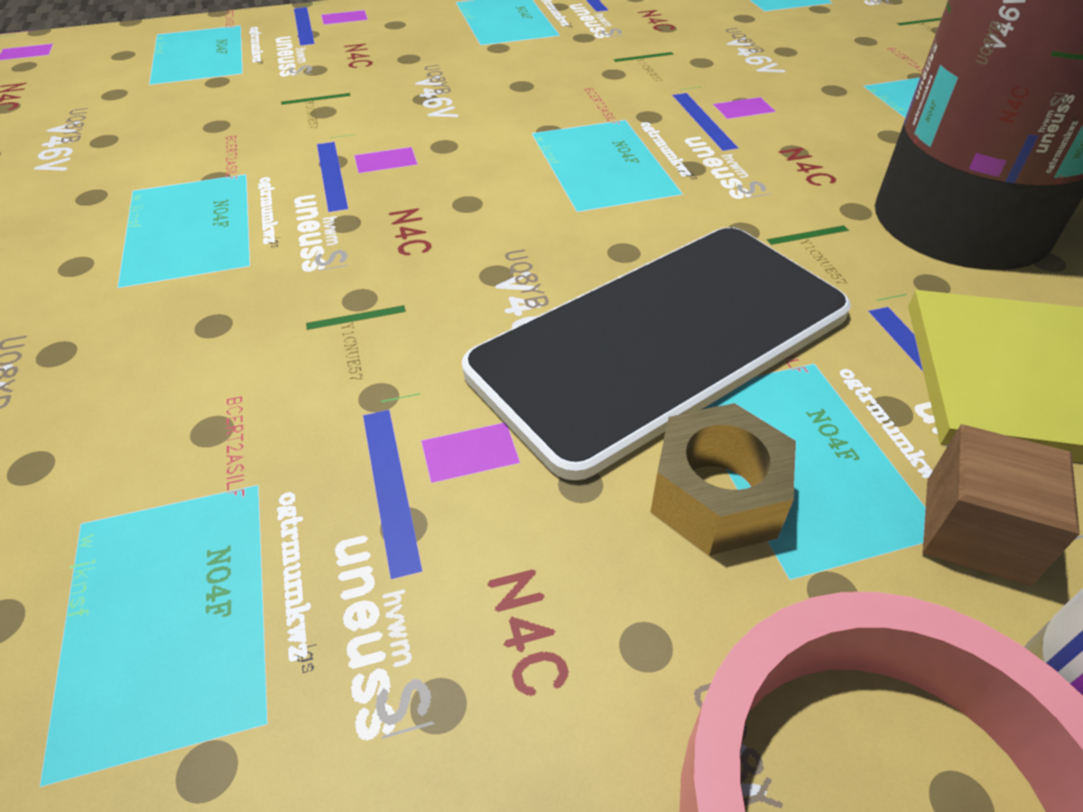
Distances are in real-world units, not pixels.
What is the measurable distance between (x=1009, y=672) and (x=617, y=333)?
15.8 centimetres

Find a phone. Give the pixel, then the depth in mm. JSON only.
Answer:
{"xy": [650, 348], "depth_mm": 271}

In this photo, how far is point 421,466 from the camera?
0.24 m

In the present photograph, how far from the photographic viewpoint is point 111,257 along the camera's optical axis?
0.33m

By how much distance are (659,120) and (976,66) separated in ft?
0.55

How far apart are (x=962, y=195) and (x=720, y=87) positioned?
18.0 centimetres

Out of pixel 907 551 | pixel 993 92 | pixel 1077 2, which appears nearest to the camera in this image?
pixel 907 551

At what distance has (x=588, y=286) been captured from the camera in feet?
1.01

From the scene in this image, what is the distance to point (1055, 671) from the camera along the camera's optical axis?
17.3 cm

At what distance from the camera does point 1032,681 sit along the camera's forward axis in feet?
0.56

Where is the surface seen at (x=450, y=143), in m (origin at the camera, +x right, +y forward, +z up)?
(-0.047, 0.391, 0.136)

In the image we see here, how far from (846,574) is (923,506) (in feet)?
0.13

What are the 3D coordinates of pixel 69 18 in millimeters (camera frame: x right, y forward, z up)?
(-1733, 2764, 1425)

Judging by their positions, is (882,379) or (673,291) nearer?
(882,379)

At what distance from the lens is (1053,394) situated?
0.26 metres

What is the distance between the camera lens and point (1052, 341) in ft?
0.90

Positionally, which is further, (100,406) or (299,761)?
(100,406)

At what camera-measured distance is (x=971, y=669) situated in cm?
17.9
